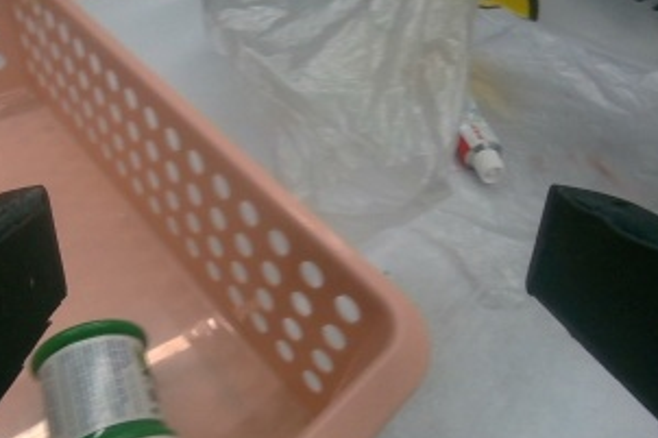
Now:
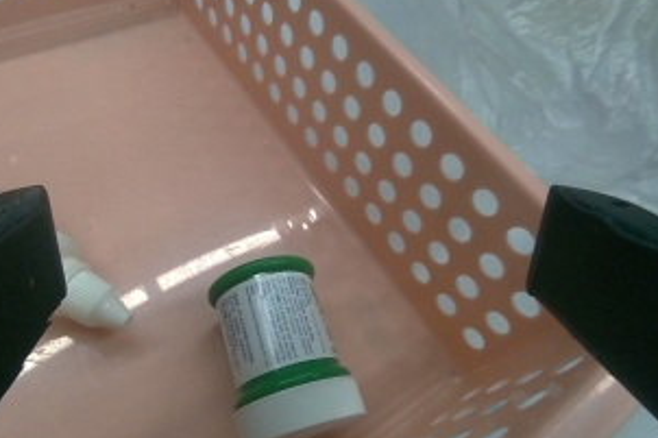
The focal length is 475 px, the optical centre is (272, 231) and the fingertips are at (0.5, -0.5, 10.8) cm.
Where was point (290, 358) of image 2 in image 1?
[99, 423]
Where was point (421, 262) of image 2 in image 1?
[256, 312]
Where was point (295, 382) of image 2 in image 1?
out of view
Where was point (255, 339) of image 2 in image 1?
[65, 408]
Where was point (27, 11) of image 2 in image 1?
out of view
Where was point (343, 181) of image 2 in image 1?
[185, 244]
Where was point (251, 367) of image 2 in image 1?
out of view
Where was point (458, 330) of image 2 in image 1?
[299, 375]
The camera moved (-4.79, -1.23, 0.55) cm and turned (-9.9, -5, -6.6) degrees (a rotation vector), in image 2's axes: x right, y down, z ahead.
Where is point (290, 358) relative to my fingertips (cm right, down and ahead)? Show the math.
In image 1: (99, 423)
Lens distortion: small
With the camera's turn undone = (99, 423) rotated by (9.9, 5, 6.6) degrees = (137, 312)
Parallax in x = 137 - 290 = -153 px
Pixels from centre = 137 - 272 = -135 px
Depth = (focal length * move right - pixels from centre * move ahead) / parallax = (475 * (-4.79) - (-135) * 0.55) / (-153) = (-2275.25 - (-74.25)) / (-153) = -2201 / (-153) = 14.4 cm
Right of the camera = (x - centre x) * depth / focal length = (290 - 272) * 14.4 / 475 = 0.5 cm
Down from the camera = (y - centre y) * depth / focal length = (358 - 231) * 14.4 / 475 = 3.9 cm
Offset = (right, down, depth) - fingertips = (0.5, 3.9, 14.4) - (0.5, -0.5, 10.8) = (0.0, 4.4, 3.6) cm
Is that point where the fingertips would close? no
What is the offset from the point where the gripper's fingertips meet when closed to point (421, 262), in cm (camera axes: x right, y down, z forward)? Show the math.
In image 1: (256, 312)
Lens distortion: small
With the camera's turn undone = (256, 312) rotated by (9.9, 5, 6.6) degrees = (293, 229)
Parallax in x = 293 - 421 = -128 px
Pixels from centre = 293 - 272 = 21 px
Depth = (focal length * move right - pixels from centre * move ahead) / parallax = (475 * (-4.79) - 21 * 0.55) / (-128) = (-2275.25 - 11.55) / (-128) = -2286.8 / (-128) = 17.9 cm
Right of the camera = (x - centre x) * depth / focal length = (421 - 272) * 17.9 / 475 = 5.6 cm
Down from the camera = (y - centre y) * depth / focal length = (262 - 231) * 17.9 / 475 = 1.2 cm
Offset = (right, down, depth) - fingertips = (5.6, 1.2, 17.9) - (0.5, -0.5, 10.8) = (5.1, 1.7, 7.1) cm
Is that point where the fingertips would close? no
